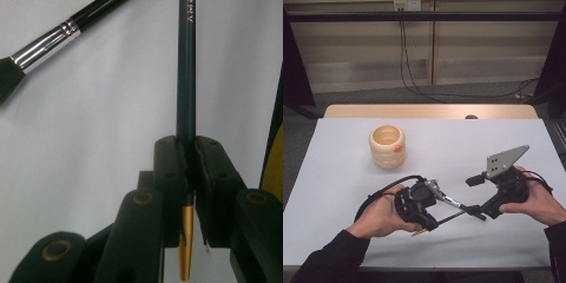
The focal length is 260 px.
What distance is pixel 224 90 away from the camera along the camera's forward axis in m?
0.185

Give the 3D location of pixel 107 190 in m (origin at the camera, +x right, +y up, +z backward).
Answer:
(-0.021, -0.031, -0.166)

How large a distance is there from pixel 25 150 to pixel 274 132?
231 millimetres

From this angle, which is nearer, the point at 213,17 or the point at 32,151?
the point at 32,151

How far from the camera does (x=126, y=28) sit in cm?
18.5

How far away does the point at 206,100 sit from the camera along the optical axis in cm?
18.2

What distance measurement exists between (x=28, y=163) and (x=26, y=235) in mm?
43

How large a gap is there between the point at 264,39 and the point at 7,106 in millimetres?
195

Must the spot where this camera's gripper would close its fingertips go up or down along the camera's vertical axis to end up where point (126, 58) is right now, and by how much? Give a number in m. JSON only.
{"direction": "up", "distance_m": 0.065}

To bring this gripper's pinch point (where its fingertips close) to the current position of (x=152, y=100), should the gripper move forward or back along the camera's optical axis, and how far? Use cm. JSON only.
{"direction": "forward", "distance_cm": 6.7}

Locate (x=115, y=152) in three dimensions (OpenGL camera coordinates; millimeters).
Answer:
(-17, -7, -170)

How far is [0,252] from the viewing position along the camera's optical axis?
154 millimetres

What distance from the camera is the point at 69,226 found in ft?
0.524

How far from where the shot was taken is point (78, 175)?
0.165 metres

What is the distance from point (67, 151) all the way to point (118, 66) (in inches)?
2.66

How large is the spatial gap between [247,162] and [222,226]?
0.124m

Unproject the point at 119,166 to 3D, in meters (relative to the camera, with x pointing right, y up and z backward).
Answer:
(-0.014, -0.017, -0.169)

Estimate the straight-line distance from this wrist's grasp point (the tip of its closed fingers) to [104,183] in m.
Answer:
0.072

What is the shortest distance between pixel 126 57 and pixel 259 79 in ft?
0.336

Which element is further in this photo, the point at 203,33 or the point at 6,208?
the point at 203,33

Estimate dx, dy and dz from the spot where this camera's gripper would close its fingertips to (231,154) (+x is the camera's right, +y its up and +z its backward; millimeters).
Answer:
(45, -3, -66)

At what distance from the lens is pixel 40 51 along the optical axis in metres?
0.165

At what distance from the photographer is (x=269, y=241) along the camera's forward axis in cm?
4.6

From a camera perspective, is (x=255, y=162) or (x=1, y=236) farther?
(x=255, y=162)

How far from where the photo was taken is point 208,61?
188 mm
